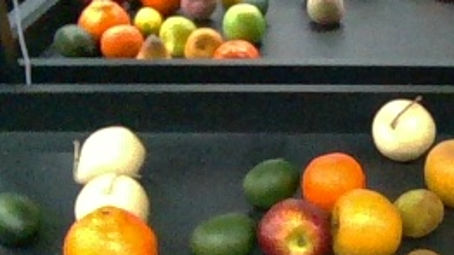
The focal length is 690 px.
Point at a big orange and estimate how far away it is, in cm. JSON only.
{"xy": [364, 219], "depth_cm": 75.9}
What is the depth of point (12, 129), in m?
1.078
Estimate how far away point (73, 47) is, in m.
1.337
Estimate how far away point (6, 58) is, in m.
1.086
